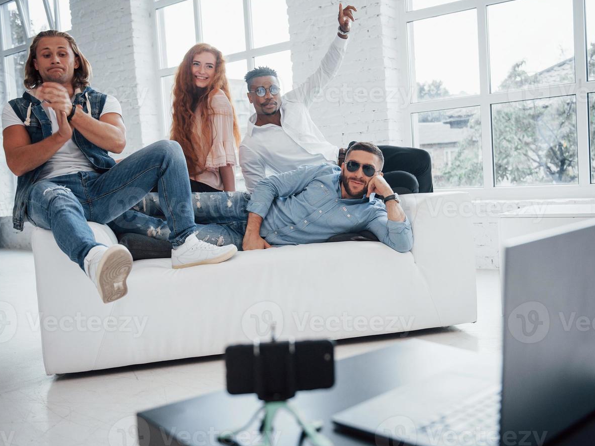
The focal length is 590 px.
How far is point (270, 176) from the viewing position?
8.73 ft

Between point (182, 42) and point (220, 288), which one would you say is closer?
point (220, 288)

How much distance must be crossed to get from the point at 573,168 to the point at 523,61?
0.84m

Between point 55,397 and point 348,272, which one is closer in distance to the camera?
point 55,397

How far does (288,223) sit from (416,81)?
2.62m

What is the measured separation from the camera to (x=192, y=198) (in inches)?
100

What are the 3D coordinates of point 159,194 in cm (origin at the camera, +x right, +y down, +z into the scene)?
(-54, -11, 229)

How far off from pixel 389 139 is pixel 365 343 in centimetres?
246

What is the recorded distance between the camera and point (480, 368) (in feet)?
3.50

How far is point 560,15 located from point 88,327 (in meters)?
3.64

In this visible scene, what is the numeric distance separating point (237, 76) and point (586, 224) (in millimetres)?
5571

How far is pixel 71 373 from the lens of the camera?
2297 millimetres

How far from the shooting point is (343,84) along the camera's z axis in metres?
4.77

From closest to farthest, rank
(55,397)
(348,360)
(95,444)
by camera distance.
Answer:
(348,360) < (95,444) < (55,397)

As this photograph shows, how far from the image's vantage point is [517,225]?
3412mm

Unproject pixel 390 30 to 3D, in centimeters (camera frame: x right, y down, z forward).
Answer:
(74, -151, 466)

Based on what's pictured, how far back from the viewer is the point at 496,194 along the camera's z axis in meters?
4.38

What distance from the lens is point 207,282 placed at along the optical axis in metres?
2.27

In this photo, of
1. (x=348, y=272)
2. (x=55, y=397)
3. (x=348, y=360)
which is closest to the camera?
(x=348, y=360)

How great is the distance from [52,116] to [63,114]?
21 centimetres

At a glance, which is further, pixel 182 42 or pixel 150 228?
pixel 182 42

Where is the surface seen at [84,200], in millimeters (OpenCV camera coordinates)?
(-831, -86, 2312)

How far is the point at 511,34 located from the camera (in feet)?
14.0
